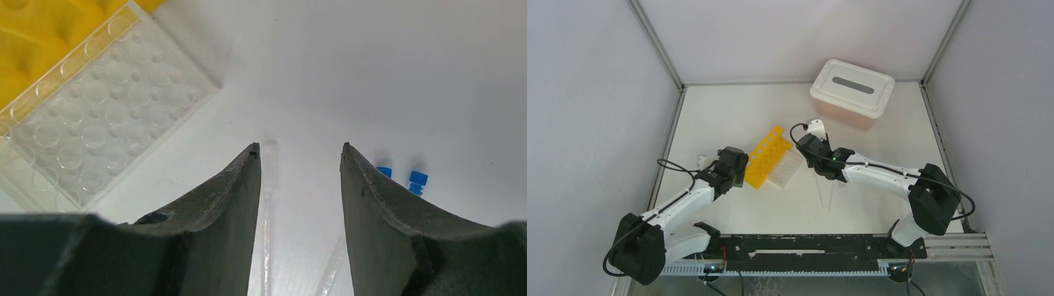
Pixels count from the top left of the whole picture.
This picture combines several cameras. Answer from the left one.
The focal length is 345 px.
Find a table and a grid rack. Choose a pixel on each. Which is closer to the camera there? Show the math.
Table: pixel (410, 64), depth ≈ 27.0 cm
Grid rack: pixel (108, 136), depth ≈ 24.0 cm
Compare the depths: 24.0 < 27.0
Closer to the camera: grid rack
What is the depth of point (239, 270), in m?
0.10
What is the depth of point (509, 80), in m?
0.28
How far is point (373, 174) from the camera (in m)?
0.11
